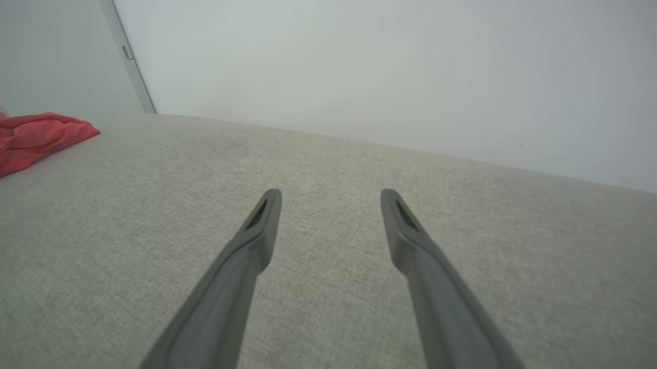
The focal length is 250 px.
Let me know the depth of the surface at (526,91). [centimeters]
36.7 cm
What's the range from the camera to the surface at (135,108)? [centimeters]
73.6 cm
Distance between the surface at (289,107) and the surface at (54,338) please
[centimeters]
51.1 cm
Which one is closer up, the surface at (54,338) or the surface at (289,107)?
the surface at (54,338)
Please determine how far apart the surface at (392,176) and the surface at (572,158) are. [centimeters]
35.0 cm
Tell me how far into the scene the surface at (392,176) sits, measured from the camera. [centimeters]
25.0 cm
